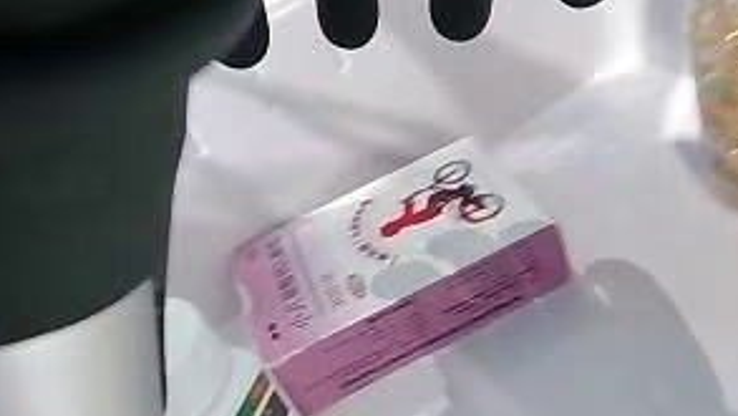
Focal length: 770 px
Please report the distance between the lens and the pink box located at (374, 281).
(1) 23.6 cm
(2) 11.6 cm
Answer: (1) 23.6 cm
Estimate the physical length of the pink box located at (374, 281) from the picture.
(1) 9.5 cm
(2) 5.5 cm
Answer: (1) 9.5 cm
